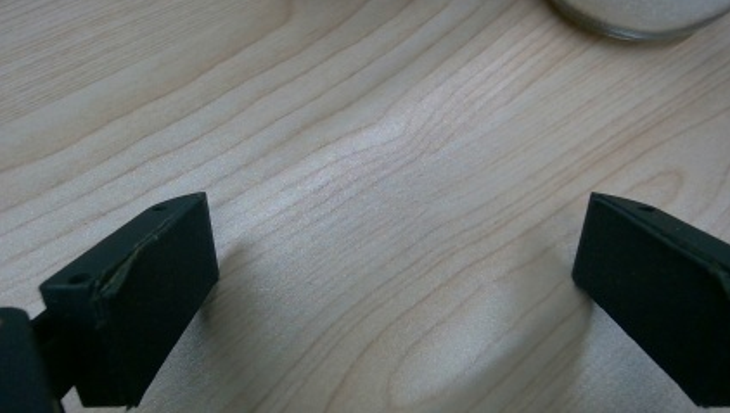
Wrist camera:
- For the log: distance between the surface at column 602, row 296 and the surface at column 246, row 52 (millimetres)?
= 150
- How much farther into the scene does the surface at column 602, row 296 lie than the surface at column 85, row 367 (millimetres)?
= 26
- What is the direct line distance between the surface at column 512, row 292 and the surface at column 85, row 367 (millimetres)?
= 114
- Ranking the surface at column 137, row 218 and the surface at column 66, row 120 by distance from the camera, which comes out farther?
= surface at column 66, row 120
- What's the distance from my viewpoint to the surface at column 358, row 306 (millimetres)?
= 122
- depth of the surface at column 512, row 292
(Unit: millimetres)
= 124
